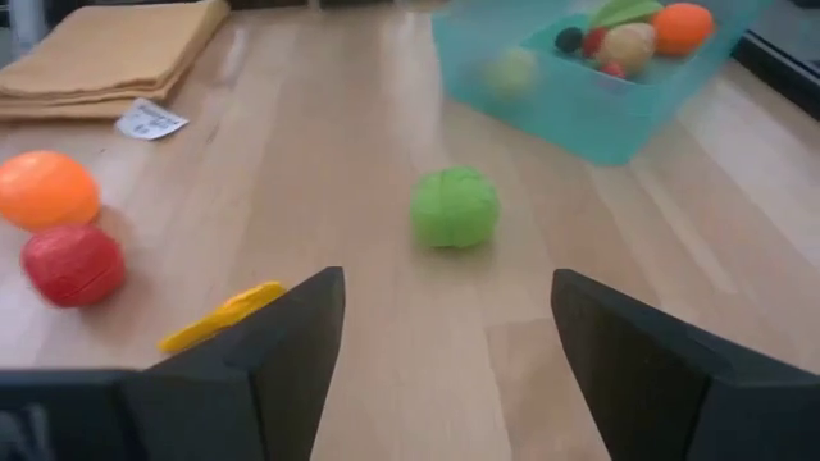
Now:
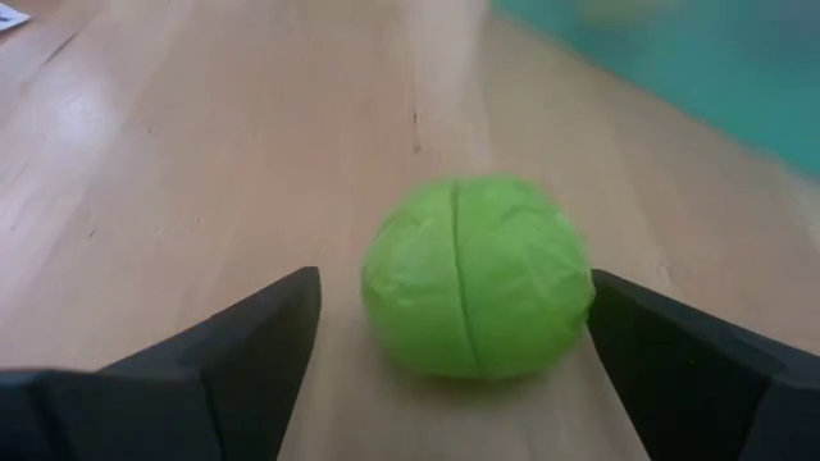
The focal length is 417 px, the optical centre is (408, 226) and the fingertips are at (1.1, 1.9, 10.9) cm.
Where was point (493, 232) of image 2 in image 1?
[456, 184]
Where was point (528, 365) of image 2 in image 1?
[472, 239]
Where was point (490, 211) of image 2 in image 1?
[454, 178]
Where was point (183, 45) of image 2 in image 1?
[279, 128]
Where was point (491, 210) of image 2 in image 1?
[455, 177]
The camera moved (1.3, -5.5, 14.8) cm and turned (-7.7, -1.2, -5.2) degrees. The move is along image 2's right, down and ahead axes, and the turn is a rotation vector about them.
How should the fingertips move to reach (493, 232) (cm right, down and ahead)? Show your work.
Same point in image 1: (456, 184)
Lens distortion: small
Corrected for the turn = (456, 184) rotated by (7.7, 1.2, 5.2) degrees = (472, 131)
Shift in y = 131 − 232 = -101 px
Pixels from centre = 131 − 226 = -95 px
Depth = (focal length × move down − pixels from centre × move ahead) ÷ shift = (417 × (-5.5) − (-95) × 14.8) ÷ (-101) = (-2293.5 − (-1406)) ÷ (-101) = -887.5 ÷ (-101) = 8.8 cm
Right of the camera = (x − centre x) × depth ÷ focal length = (493 − 408) × 8.8 ÷ 417 = 1.8 cm
Down from the camera = (y − centre y) × depth ÷ focal length = (232 − 226) × 8.8 ÷ 417 = 0.1 cm
From the fingertips = (right, down, depth) − fingertips = (1.8, 0.1, 8.8) − (1.1, 1.9, 10.9) = (0.7, -1.8, -2.1) cm
Between the fingers? no
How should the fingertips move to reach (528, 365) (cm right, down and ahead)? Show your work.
Same point in image 1: (472, 239)
Lens distortion: small
Corrected for the turn = (472, 239) rotated by (7.7, 1.2, 5.2) degrees = (482, 189)
Shift in y = 189 − 365 = -176 px
Pixels from centre = 189 − 226 = -37 px
Depth = (focal length × move down − pixels from centre × move ahead) ÷ shift = (417 × (-5.5) − (-37) × 14.8) ÷ (-176) = (-2293.5 − (-547.6)) ÷ (-176) = -1745.9 ÷ (-176) = 9.9 cm
Right of the camera = (x − centre x) × depth ÷ focal length = (528 − 408) × 9.9 ÷ 417 = 2.8 cm
Down from the camera = (y − centre y) × depth ÷ focal length = (365 − 226) × 9.9 ÷ 417 = 3.3 cm
From the fingertips = (right, down, depth) − fingertips = (2.8, 3.3, 9.9) − (1.1, 1.9, 10.9) = (1.7, 1.4, -1.0) cm
Between the fingers? maybe
